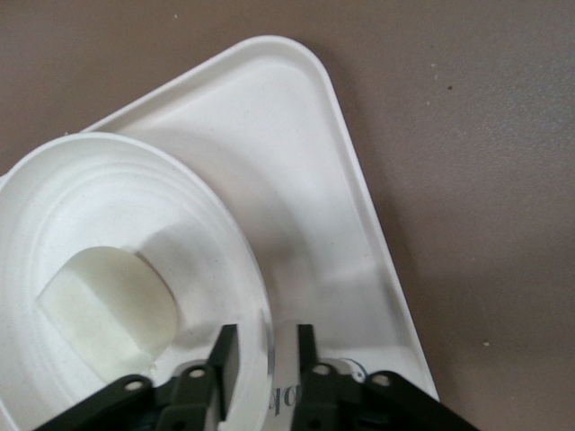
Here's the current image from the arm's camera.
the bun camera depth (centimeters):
15
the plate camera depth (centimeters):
18
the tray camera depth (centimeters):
17
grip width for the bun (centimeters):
6
